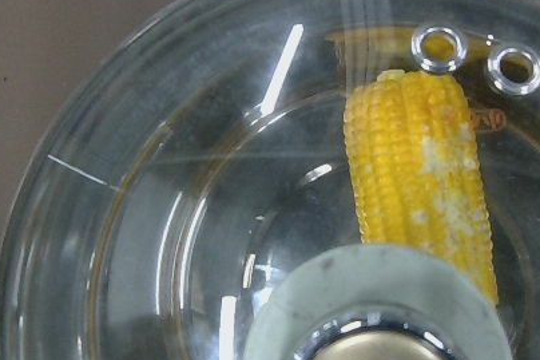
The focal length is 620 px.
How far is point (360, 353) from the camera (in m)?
0.138
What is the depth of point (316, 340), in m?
0.141
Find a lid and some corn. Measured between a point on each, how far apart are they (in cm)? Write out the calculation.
Lid: pixel (443, 105), depth ≈ 23.2 cm
Corn: pixel (408, 121), depth ≈ 23.2 cm
Offset across the image ≈ 1.4 cm
Depth offset = 23.2 − 23.2 = 0.0 cm
Total distance = √(offset across the image² + depth offset²) = √(1.4² + 0.0²) = 1.4 cm
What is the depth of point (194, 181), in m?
0.239
